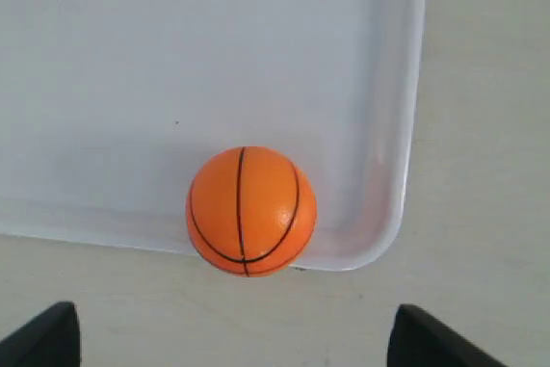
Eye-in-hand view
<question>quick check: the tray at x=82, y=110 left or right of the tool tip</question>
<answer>left</answer>
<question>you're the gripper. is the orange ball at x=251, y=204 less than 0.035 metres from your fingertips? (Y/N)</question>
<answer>N</answer>
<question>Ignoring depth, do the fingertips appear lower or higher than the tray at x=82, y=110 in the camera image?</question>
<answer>lower</answer>
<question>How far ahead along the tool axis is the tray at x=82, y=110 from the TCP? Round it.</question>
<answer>7 inches</answer>
